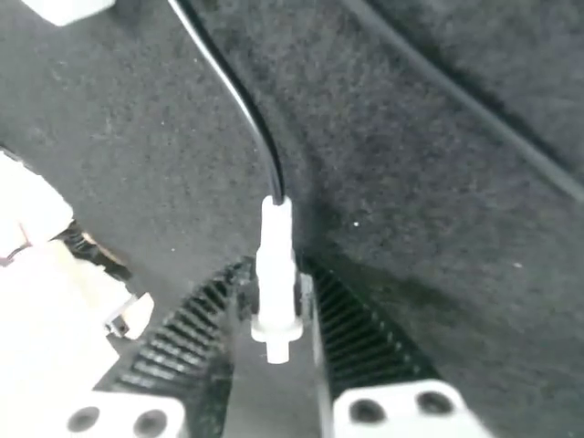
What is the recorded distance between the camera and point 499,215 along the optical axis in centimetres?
9.6

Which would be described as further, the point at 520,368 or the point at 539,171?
the point at 520,368

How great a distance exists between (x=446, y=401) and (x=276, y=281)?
0.05 meters

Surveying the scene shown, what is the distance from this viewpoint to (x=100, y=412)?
0.07m

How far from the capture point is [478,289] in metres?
0.11

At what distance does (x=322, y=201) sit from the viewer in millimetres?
120

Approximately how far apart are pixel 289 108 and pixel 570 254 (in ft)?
0.24

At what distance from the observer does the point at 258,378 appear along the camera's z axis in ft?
0.65

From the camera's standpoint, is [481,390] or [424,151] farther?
[481,390]

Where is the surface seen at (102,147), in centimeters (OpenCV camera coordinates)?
(-7.2, -2.6, 16.3)

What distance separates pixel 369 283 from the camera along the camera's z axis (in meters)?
0.13

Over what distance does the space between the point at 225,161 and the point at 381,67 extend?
0.06 m

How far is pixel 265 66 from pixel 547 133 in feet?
0.21

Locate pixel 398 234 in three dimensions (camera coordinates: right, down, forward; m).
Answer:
(0.030, 0.006, 0.113)

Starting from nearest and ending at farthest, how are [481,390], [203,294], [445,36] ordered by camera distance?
[445,36], [203,294], [481,390]

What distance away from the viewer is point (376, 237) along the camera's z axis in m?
0.12

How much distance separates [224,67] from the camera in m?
0.10

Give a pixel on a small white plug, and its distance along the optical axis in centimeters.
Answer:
(275,229), 11.8 centimeters
